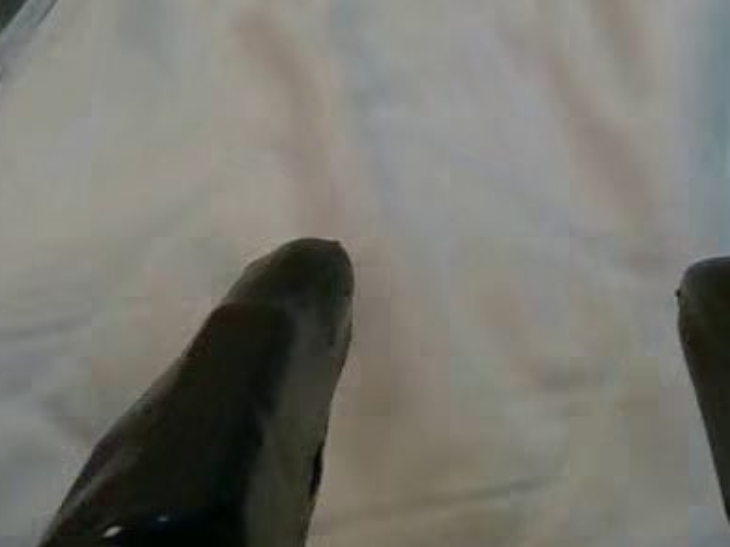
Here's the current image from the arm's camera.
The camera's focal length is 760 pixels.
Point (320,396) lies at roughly 8.7 cm from the camera.
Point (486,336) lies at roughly 16.6 cm from the camera.
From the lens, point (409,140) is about 19.7 cm away.
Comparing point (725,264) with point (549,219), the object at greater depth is point (549,219).
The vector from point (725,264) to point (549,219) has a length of 8.4 cm.
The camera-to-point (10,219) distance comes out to 20.1 cm.
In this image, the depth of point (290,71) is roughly 22.6 cm.
